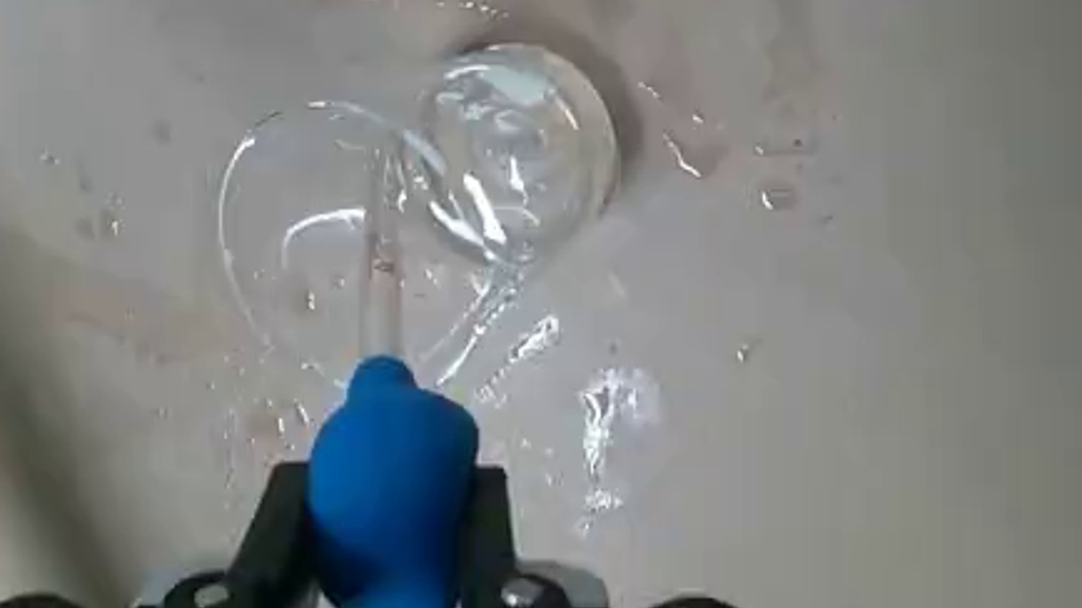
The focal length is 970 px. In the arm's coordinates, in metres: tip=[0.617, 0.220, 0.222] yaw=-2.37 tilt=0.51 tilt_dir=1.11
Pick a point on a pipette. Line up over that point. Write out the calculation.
Pipette: pixel (390, 467)
Going straight down, the gripper lands at: (714, 172)
Gap right in the picture ≈ 0.008 m, after correcting for the viewing angle (in raw pixels, the point is left of the landing spot)
Gap up in the picture ≈ 0.019 m, after correcting for the viewing angle (in raw pixels, the point is below the landing spot)
Picture right, in the arm's axes = (cos(yaw), sin(yaw)) = (cos(-2.37), sin(-2.37)) = (-0.717, -0.697)
Picture up, in the arm's axes = (-sin(yaw), cos(yaw)) = (0.697, -0.717)
Move = gap right · picture right + gap up · picture up = 0.008 · (-0.717, -0.697) + 0.019 · (0.697, -0.717) = (0.008, -0.019) m
Goal = tip + move = (0.617, 0.220) + (0.008, -0.019) = (0.625, 0.201) m
Length of the move = √(0.008² + (-0.019)²) = 0.021 m
Lined up to begin with (within 0.02 m)? 0.021 ≥ 0.02, so no
